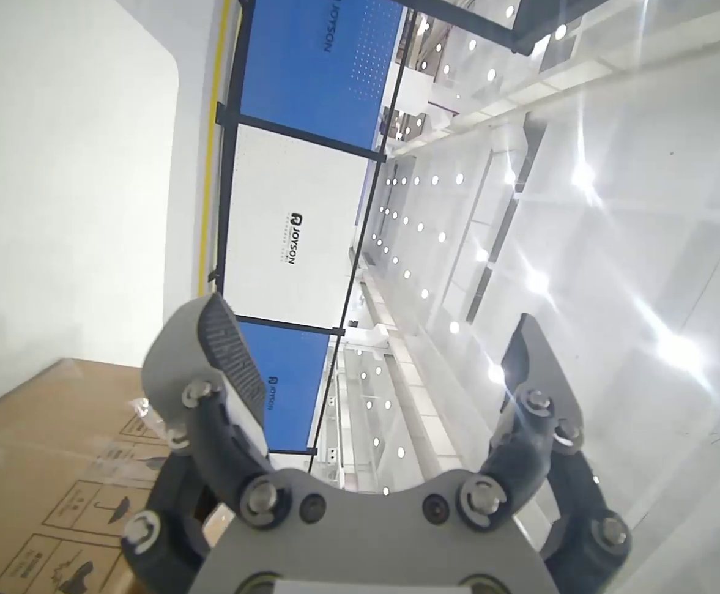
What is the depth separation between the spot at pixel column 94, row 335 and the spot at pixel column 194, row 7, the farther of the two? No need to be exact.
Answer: 0.9 meters
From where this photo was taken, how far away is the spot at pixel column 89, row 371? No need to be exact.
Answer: 0.3 meters
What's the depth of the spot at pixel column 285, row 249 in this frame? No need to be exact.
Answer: 2.3 meters
